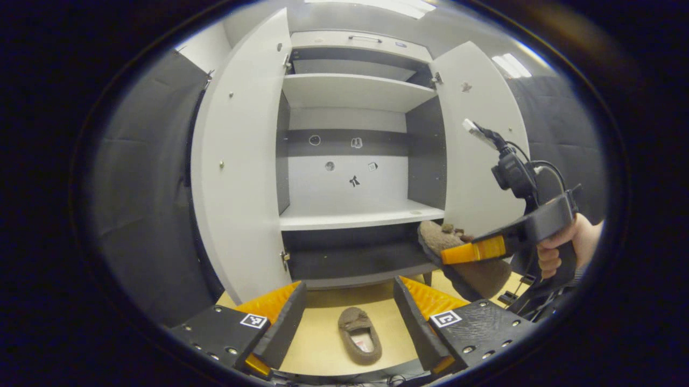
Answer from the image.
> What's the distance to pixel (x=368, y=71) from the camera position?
Approximately 527 millimeters.
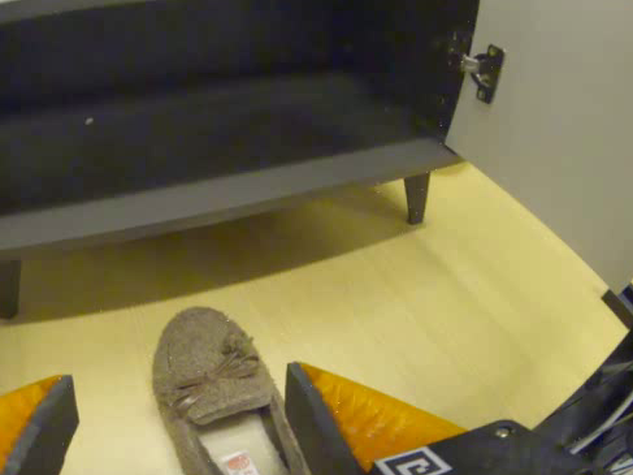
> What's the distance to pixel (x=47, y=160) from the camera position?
Approximately 290 millimeters.
